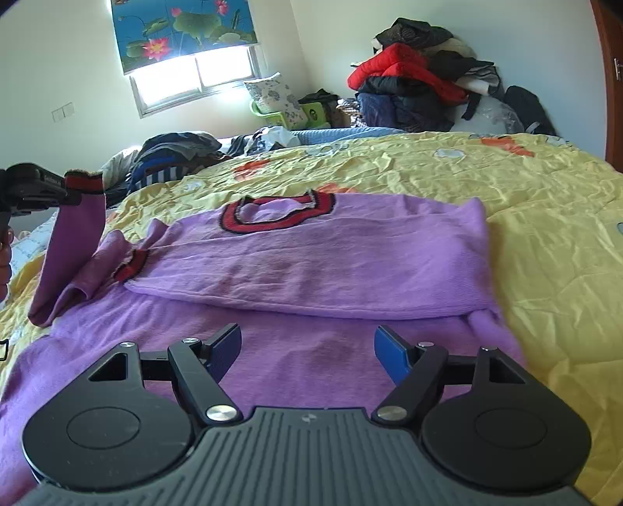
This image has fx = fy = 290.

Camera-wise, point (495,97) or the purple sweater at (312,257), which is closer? The purple sweater at (312,257).
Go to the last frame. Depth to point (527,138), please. ~19 inches.
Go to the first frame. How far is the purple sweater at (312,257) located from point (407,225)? ~4 inches.
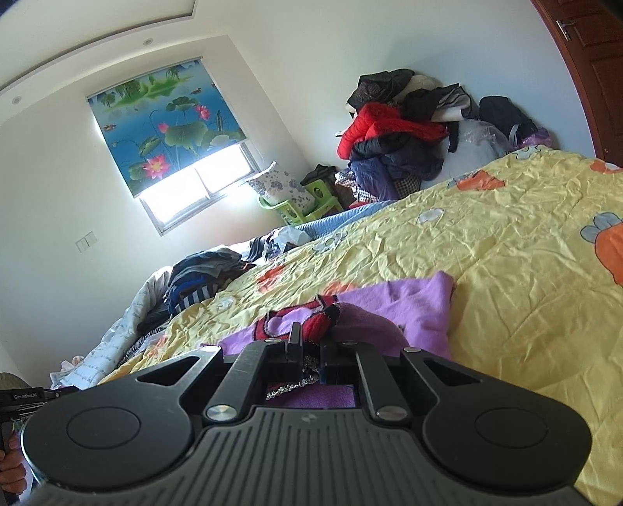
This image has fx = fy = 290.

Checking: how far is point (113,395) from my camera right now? ~2 inches.
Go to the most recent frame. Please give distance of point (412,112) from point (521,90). ~33 inches.
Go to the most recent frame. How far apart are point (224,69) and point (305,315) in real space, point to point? ~123 inches.
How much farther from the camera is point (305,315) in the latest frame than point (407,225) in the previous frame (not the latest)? 8 inches.
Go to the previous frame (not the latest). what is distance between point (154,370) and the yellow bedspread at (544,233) ~13 inches.
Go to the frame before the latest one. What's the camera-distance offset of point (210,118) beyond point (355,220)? ~72 inches.
